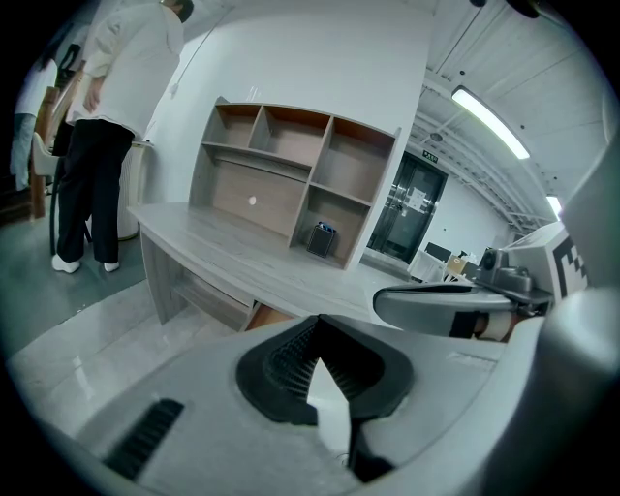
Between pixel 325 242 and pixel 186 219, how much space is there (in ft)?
1.898

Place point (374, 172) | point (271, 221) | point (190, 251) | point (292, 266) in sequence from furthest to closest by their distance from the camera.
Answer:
point (271, 221), point (374, 172), point (292, 266), point (190, 251)

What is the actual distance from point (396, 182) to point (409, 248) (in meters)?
1.532

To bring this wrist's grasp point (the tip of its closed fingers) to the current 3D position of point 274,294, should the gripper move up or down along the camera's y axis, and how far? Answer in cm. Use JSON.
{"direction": "down", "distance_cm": 5.4}

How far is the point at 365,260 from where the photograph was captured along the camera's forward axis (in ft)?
9.851

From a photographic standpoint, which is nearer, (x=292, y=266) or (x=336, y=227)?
(x=292, y=266)

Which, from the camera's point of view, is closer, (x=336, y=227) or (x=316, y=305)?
(x=316, y=305)

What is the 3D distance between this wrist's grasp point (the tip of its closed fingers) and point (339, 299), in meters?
0.283

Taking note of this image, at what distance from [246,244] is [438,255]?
321.1 cm

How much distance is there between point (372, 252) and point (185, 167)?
11.069 feet

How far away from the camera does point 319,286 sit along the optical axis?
0.404 m

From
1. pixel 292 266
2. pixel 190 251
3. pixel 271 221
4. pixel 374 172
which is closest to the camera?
pixel 190 251

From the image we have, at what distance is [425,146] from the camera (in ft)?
7.031

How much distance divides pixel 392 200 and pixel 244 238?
3.268 m

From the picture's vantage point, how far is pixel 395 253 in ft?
10.395

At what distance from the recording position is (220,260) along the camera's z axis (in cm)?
34.4

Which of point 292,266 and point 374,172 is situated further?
point 374,172

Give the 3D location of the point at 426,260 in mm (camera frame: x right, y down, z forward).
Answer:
(2304, 281, 2530)

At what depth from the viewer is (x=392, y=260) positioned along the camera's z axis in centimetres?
311.6

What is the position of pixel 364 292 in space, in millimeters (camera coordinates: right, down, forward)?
(169, 150, 452)

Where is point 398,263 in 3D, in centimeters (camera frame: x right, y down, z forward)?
(198.3, 41.2, 310.3)

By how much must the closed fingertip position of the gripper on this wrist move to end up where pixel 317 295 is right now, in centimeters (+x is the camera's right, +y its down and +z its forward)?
(0.3, 7.2, 24.8)

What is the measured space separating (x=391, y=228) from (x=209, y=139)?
3.396 metres

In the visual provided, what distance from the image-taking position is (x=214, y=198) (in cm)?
74.1

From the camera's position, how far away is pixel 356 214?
62.5cm

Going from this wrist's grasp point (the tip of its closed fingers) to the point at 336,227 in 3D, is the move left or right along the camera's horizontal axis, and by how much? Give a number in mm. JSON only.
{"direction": "right", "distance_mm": 99}

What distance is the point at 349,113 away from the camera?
20.23 inches
